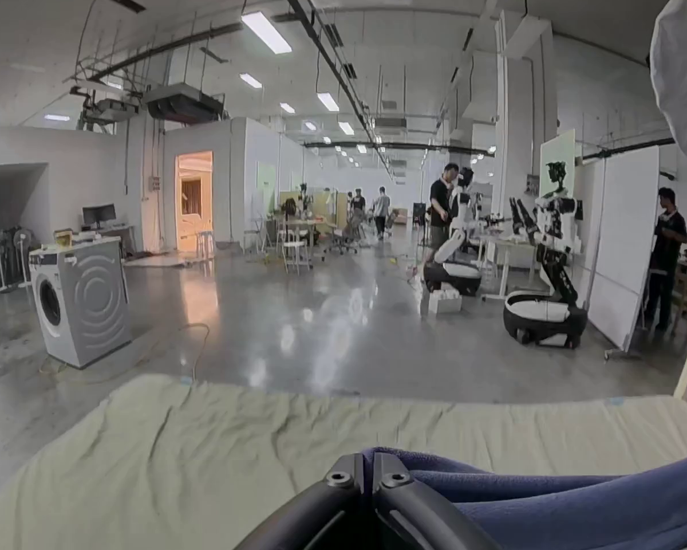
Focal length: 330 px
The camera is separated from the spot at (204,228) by 7.02 m.
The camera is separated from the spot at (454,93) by 6.40 m.
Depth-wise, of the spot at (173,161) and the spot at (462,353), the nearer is the spot at (462,353).
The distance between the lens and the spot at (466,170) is 3.65 m.
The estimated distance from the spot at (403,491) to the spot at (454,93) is 7.96 m.
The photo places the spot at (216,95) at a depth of 6.27 m.
